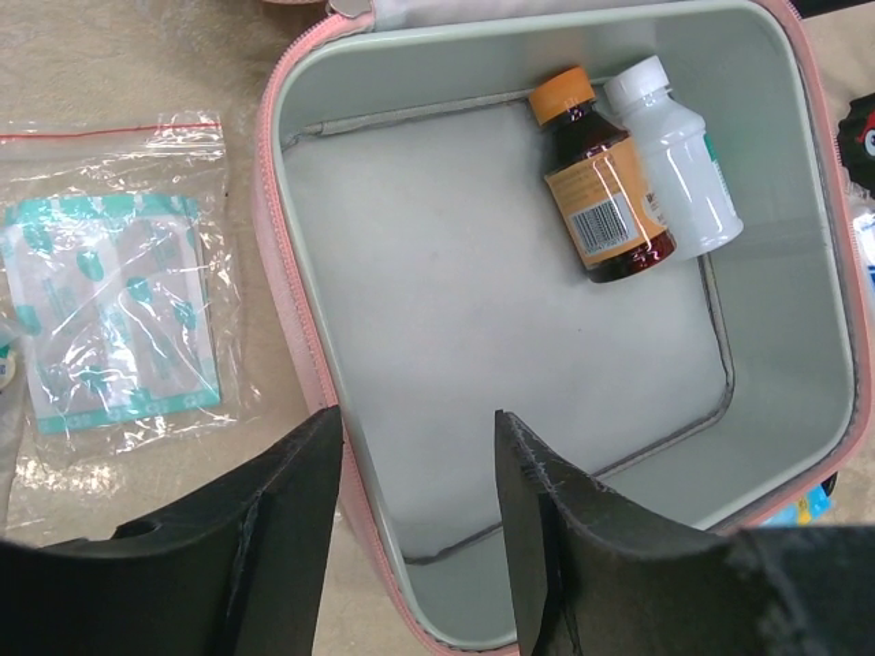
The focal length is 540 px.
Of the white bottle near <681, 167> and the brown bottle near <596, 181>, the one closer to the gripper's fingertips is the brown bottle.
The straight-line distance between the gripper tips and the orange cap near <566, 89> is 182 mm.
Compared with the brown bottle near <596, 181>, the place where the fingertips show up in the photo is lower.
